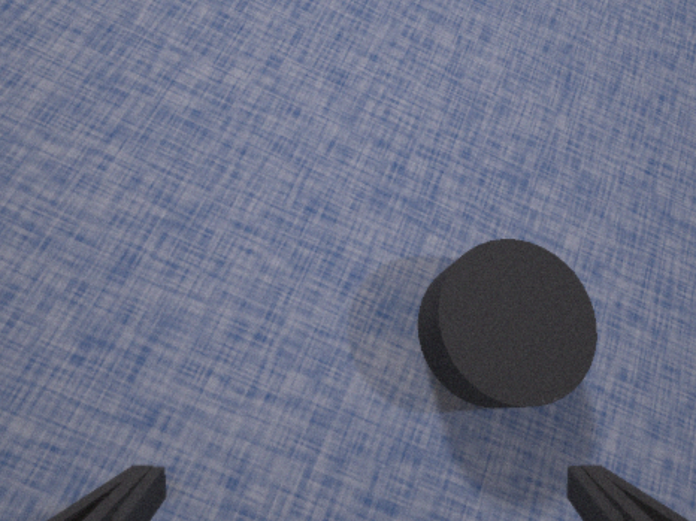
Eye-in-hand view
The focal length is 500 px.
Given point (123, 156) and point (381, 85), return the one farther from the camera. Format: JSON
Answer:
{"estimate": "point (381, 85)"}
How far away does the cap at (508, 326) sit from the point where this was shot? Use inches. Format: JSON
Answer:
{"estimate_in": 6}
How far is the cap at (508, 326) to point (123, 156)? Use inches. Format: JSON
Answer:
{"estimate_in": 6}
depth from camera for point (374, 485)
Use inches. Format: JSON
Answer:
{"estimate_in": 6}
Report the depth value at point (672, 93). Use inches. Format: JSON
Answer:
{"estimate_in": 9}
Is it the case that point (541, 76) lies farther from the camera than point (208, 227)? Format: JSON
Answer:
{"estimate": true}
